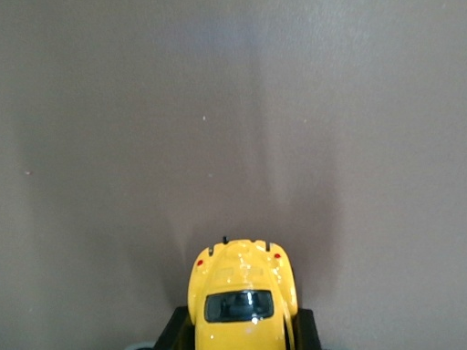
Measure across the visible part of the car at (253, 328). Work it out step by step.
Physical size ≈ 4.1 cm
Edges: (194, 331), (297, 326)
Apparent size = √((297 - 194)² + (331 - 326)²) = 103 px
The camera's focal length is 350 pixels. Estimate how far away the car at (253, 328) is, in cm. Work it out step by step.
Depth = focal length · physical size / apparent size = 350 · 4.1 / 103 = 13.9 cm
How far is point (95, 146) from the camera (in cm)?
15.7
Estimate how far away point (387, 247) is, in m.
0.162
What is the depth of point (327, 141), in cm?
15.7
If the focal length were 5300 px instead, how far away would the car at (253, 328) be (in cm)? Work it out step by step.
Depth = focal length · physical size / apparent size = 5300 · 4.1 / 103 = 211.0 cm
